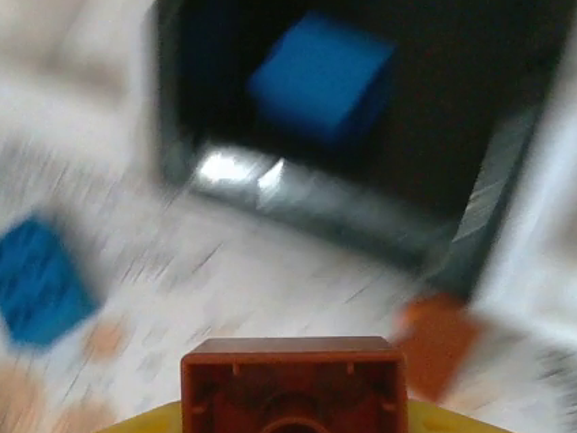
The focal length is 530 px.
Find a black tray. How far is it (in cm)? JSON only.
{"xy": [460, 23], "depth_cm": 22.5}
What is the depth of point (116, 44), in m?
0.265
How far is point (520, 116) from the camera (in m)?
0.130
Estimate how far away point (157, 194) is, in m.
0.234
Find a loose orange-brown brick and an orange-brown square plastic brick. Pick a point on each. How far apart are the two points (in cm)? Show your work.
Loose orange-brown brick: at (436, 343), depth ≈ 16.1 cm
Orange-brown square plastic brick: at (294, 418), depth ≈ 7.0 cm
Difference in the image plane ≈ 4.5 cm
Depth difference = 16.1 - 7.0 = 9.1 cm
Straight-line distance = √(difference in the image plane² + depth difference²) = √(4.5² + 9.1²) = 10.2 cm
